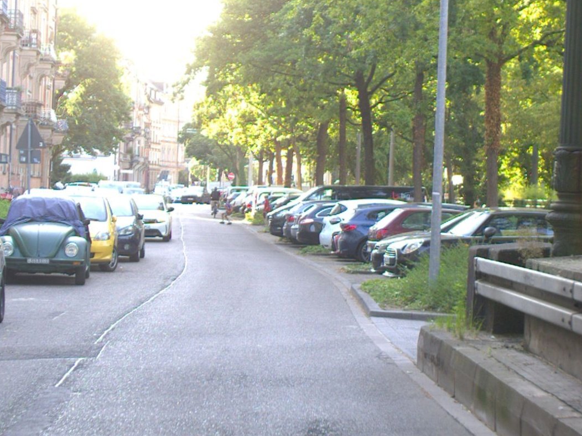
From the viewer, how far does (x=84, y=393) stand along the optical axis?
14593mm

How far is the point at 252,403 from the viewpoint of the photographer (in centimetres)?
1391

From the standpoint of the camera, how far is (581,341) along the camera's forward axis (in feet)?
40.0

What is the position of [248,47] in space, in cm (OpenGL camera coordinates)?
(-143, 570, -6357)

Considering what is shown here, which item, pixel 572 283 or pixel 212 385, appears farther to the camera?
pixel 212 385

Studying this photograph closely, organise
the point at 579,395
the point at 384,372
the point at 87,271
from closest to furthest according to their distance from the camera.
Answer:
1. the point at 579,395
2. the point at 384,372
3. the point at 87,271

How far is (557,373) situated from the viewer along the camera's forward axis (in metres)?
12.6

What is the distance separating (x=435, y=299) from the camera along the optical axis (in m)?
25.2

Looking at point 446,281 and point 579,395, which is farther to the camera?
point 446,281

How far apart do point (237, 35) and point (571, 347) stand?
5276 cm

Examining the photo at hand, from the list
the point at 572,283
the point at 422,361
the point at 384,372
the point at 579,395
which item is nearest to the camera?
the point at 579,395

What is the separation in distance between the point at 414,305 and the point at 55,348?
8239 mm

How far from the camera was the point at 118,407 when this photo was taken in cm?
1355

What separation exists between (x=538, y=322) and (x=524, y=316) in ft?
0.40

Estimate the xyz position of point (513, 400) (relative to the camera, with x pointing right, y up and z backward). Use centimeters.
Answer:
(138, -113, -1185)

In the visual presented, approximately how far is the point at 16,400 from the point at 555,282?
4.03 meters

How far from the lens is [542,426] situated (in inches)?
424

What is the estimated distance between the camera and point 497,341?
15.3 metres

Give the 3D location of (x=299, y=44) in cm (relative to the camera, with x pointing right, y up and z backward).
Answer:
(25, 551, -6066)

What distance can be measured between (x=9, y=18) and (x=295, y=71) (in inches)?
661

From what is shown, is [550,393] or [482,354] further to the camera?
[482,354]

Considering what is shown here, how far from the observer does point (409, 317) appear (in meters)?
23.3

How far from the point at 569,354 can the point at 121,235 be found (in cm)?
2391
